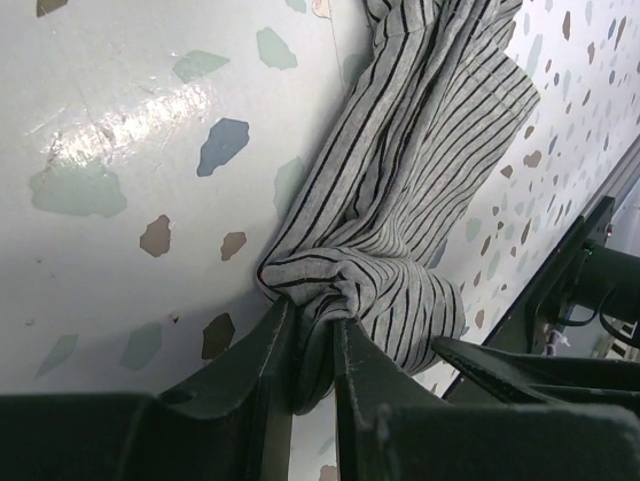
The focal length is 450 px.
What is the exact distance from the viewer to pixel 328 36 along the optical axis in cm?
13.6

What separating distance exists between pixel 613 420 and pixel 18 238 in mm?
107

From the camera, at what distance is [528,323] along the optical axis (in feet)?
1.274

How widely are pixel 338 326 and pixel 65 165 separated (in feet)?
0.236

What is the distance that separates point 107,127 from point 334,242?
2.94 inches

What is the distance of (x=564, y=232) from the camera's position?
0.406m

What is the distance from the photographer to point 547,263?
0.389 metres

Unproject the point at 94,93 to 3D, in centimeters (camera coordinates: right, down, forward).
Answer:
(-4.8, -3.1, 9.7)

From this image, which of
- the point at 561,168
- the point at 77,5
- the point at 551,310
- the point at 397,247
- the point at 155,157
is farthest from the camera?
the point at 551,310

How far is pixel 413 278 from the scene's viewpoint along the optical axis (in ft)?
0.545

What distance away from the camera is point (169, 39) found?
10.4cm

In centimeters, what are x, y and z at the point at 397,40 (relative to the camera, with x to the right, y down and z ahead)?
(2.4, -6.1, 13.5)

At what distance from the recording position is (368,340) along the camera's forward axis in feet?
0.336

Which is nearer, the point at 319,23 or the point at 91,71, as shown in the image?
the point at 91,71

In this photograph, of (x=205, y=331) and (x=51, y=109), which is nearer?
(x=51, y=109)

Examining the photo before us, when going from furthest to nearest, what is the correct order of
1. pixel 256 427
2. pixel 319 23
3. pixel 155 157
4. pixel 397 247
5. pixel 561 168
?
pixel 561 168, pixel 397 247, pixel 319 23, pixel 155 157, pixel 256 427

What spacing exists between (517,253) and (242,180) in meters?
0.259

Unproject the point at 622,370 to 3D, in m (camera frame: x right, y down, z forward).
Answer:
(0.112, 0.048, 0.159)

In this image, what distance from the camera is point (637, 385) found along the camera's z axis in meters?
0.157

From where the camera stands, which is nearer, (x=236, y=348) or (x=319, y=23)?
(x=236, y=348)

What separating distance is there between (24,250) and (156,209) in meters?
0.030

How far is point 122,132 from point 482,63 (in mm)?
131

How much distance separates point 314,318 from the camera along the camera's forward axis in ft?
0.451
